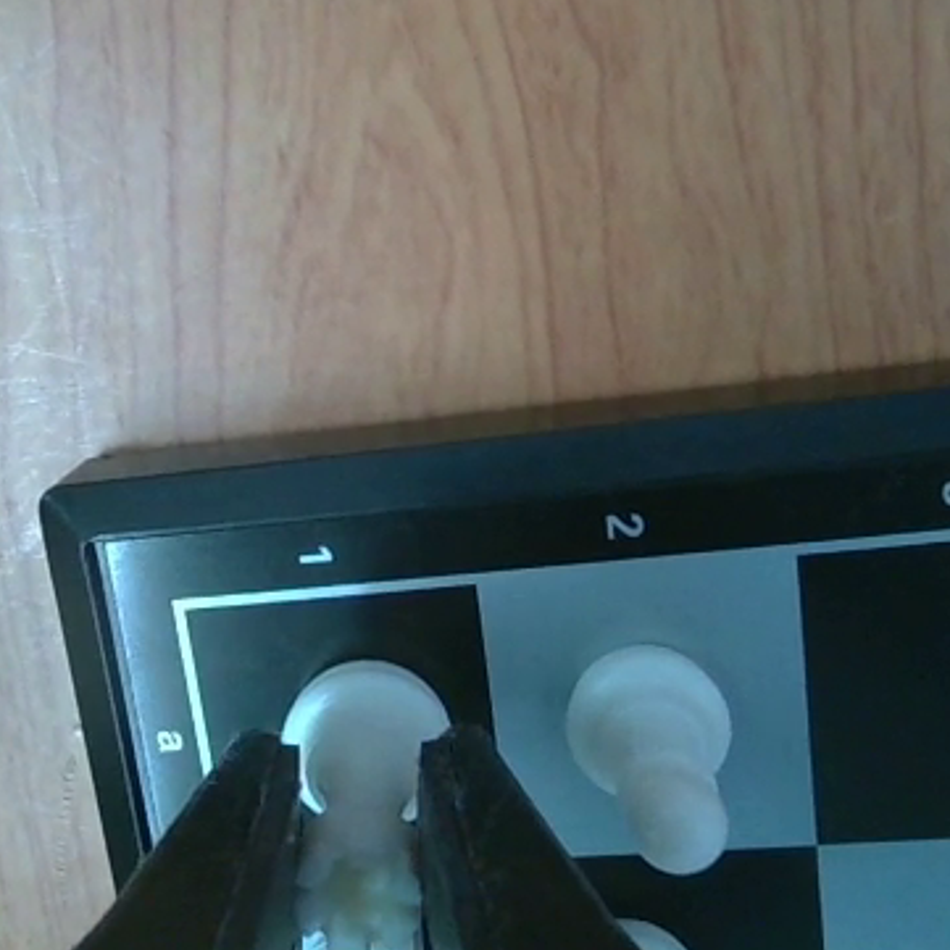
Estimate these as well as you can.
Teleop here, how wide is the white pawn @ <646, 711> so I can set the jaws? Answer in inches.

About 0.6 in

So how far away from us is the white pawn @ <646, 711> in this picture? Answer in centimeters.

About 10.0 cm

